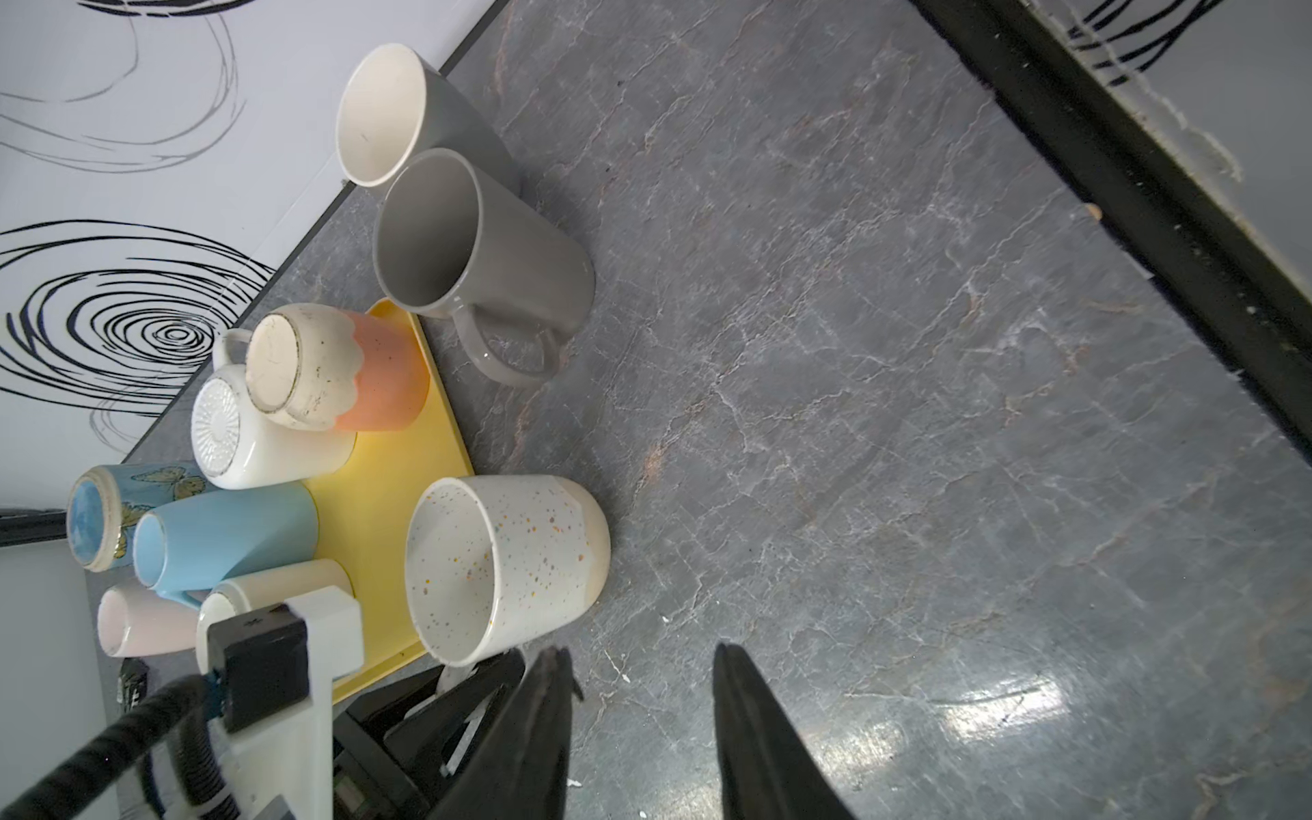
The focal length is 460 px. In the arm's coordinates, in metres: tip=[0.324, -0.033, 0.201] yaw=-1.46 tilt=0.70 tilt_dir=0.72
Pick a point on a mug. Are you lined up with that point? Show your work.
Mug: pixel (508, 561)
Going straight down, the gripper lands at: (777, 529)
Error right in the image ≈ -0.119 m
Error up in the image ≈ -0.010 m
Image right, in the arm's axes = (cos(yaw), sin(yaw)) = (cos(-1.46), sin(-1.46)) = (0.111, -0.994)
Image up, in the arm's axes = (-sin(yaw), cos(yaw)) = (0.994, 0.111)
Move = error right · image right + error up · image up = -0.119 · (0.111, -0.994) + (-0.010) · (0.994, 0.111) = (-0.023, 0.117) m
Goal = tip + move = (0.324, -0.033) + (-0.023, 0.117) = (0.301, 0.084) m
Length of the move = √((-0.023)² + 0.117²) = 0.119 m
Lined up (within 0.02 m)? 0.119 ≥ 0.02, so no
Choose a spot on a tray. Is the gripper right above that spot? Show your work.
Tray: pixel (376, 511)
Going straight down, the gripper lands at: (777, 529)
Error right in the image ≈ -0.343 m
Error up in the image ≈ -0.007 m (as if seen from straight overhead; perspective puts the point's pixel above the landing spot)
Image right, in the arm's axes = (cos(yaw), sin(yaw)) = (cos(-1.46), sin(-1.46)) = (0.111, -0.994)
Image up, in the arm's axes = (-sin(yaw), cos(yaw)) = (0.994, 0.111)
Move = error right · image right + error up · image up = -0.343 · (0.111, -0.994) + (-0.007) · (0.994, 0.111) = (-0.045, 0.340) m
Goal = tip + move = (0.324, -0.033) + (-0.045, 0.340) = (0.279, 0.307) m
Length of the move = √((-0.045)² + 0.340²) = 0.343 m
Lined up (within 0.02 m)? 0.343 ≥ 0.02, so no
